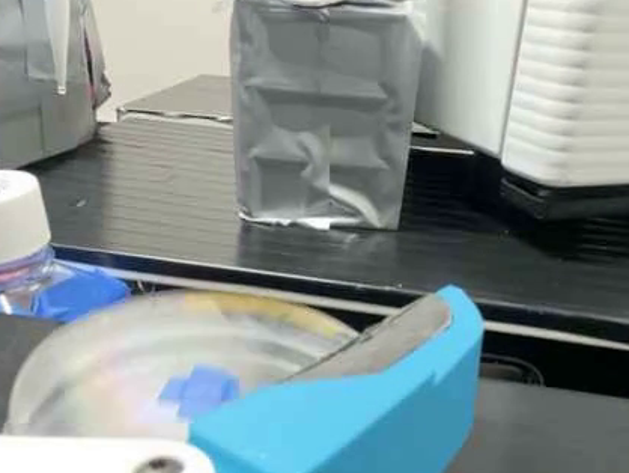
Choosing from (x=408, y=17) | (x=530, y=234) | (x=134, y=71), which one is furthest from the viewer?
(x=134, y=71)

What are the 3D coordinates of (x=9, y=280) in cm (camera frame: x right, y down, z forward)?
(-11.6, 1.7, 26.6)

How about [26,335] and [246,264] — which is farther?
[246,264]

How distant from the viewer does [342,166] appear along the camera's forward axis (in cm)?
34.0

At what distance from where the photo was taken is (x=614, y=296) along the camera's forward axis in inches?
11.08

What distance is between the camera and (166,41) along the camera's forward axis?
971mm

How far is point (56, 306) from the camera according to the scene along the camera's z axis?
273 millimetres

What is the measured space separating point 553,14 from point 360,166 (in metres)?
0.116

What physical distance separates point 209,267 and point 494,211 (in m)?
0.170

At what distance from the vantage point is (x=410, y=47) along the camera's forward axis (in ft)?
1.019

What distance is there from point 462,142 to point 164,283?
17.7 cm

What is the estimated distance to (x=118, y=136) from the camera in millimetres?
513

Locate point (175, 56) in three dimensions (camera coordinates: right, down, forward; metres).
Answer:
(-0.201, -0.263, 0.978)

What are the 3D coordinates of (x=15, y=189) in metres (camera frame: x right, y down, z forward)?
(-0.115, -0.019, 0.268)

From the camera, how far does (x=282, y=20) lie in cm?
31.7

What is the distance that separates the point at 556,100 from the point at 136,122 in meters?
0.373

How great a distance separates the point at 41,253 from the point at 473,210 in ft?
0.748

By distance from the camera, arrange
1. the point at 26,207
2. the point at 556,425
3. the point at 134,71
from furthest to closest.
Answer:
the point at 134,71 → the point at 26,207 → the point at 556,425

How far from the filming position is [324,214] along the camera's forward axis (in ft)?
1.153

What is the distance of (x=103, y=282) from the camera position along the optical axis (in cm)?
29.5

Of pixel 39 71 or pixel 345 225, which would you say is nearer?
pixel 345 225

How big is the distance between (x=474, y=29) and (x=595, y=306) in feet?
0.518
